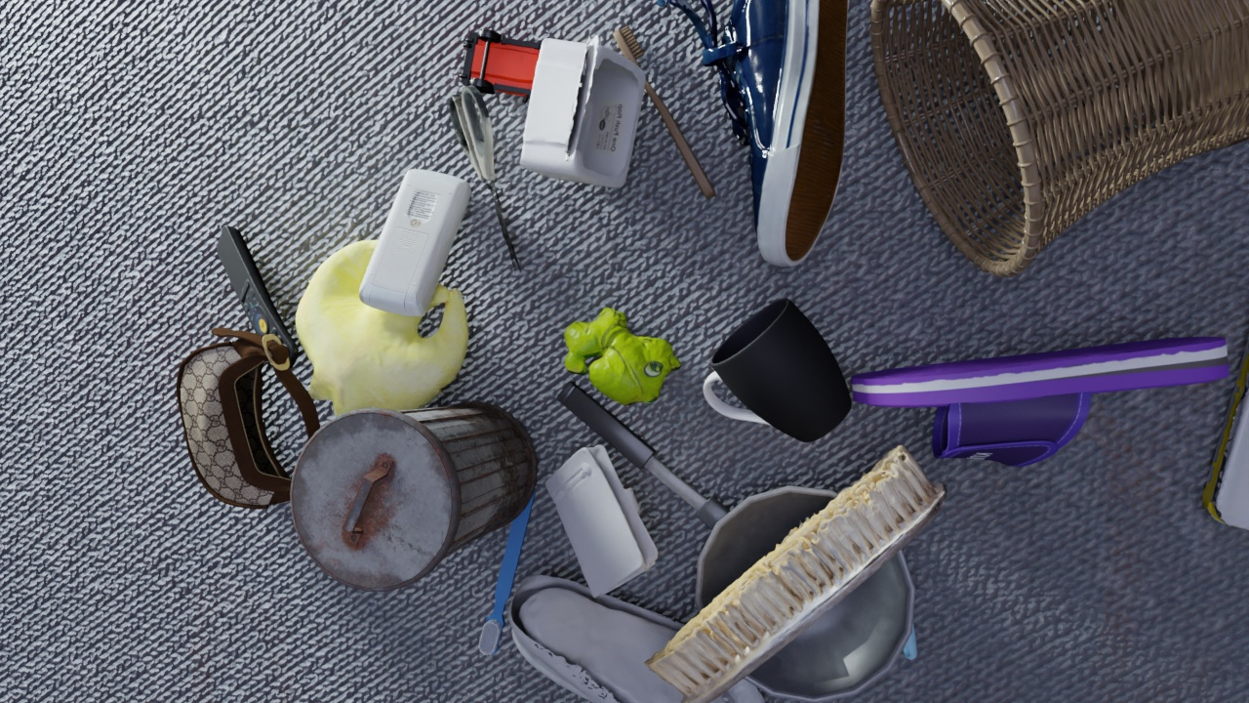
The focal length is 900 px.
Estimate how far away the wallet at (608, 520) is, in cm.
77.2
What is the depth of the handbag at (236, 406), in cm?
81.4
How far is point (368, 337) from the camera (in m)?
0.773
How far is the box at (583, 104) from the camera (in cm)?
69.7
